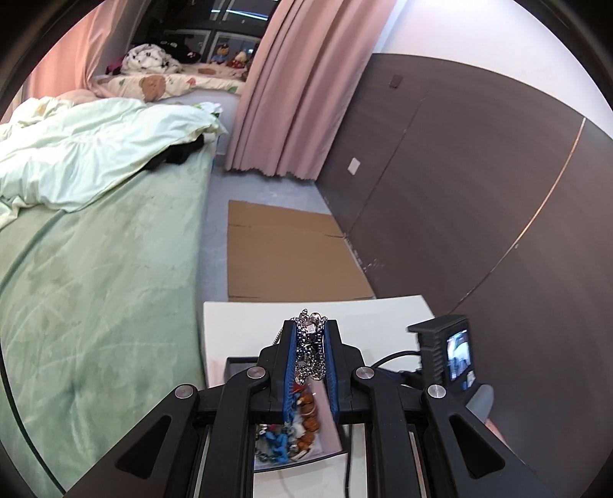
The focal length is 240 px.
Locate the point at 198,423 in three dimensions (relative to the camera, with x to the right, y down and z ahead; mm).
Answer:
(-38, 54, 61)

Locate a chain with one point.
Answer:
(310, 354)

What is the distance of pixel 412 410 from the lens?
0.06 metres

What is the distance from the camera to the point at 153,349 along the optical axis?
0.756 ft

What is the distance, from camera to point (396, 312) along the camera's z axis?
43.5cm

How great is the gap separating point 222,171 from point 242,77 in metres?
0.91

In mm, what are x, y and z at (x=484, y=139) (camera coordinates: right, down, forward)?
(652, -471, 595)

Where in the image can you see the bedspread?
(96, 287)

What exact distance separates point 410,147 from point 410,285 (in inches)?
25.63

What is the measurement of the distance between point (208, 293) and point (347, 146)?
1262 millimetres

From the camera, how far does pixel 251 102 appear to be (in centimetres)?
117.1

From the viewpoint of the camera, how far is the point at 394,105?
1.01m

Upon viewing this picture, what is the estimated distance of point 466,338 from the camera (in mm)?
207

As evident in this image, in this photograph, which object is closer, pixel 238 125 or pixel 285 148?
pixel 238 125

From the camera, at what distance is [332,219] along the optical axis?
1540 millimetres

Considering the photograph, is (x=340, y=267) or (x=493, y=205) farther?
(x=340, y=267)

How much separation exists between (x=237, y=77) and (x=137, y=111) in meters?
1.27

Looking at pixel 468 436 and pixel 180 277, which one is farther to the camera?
pixel 180 277

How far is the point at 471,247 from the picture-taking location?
0.69 metres
